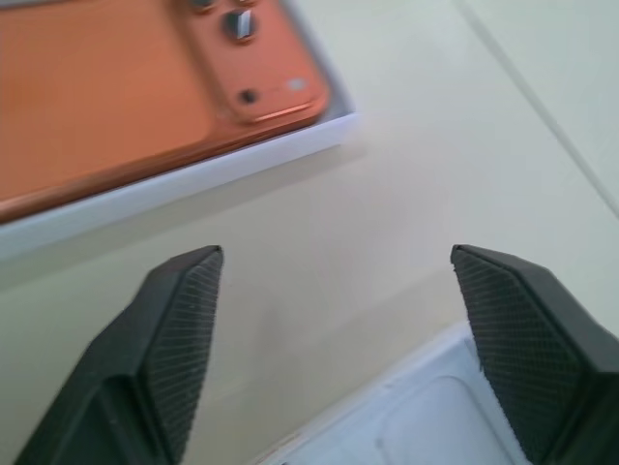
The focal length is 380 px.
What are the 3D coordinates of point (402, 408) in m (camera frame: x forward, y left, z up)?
(0.138, -0.036, -0.064)

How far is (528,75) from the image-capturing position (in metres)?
0.23

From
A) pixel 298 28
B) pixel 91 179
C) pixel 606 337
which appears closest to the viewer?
pixel 606 337

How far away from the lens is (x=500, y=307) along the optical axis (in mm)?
78

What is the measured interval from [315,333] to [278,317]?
0.02 m

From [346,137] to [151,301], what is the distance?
13.5 cm

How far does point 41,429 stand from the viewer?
5.1 centimetres

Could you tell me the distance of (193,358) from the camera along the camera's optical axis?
7.6cm

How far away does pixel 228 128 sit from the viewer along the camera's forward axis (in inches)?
5.78

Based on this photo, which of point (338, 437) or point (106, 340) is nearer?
point (106, 340)

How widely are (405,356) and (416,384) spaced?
11 mm

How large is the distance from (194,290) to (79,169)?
0.258ft

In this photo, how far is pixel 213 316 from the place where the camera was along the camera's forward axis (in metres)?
0.09

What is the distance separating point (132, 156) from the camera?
0.437ft

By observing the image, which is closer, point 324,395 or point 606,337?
point 606,337

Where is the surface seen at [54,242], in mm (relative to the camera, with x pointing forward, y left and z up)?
(135, 89, -4)

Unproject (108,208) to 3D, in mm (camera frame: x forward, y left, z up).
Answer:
(136, 70, 9)

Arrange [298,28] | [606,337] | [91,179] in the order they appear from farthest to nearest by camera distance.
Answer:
1. [298,28]
2. [91,179]
3. [606,337]

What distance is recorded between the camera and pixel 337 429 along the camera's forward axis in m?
0.13

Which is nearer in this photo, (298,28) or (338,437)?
(338,437)

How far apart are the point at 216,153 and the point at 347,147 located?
0.07 m

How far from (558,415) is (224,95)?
0.465 ft

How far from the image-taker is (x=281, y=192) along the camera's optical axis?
0.16m
